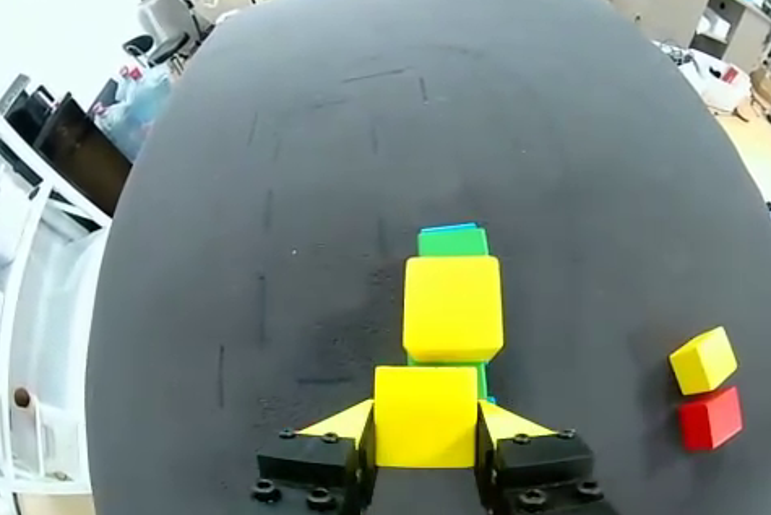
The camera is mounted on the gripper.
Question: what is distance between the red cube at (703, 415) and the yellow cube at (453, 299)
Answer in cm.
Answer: 17.2 cm

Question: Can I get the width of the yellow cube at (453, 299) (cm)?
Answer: 3.1 cm

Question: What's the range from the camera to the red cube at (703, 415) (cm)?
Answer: 13.7 cm

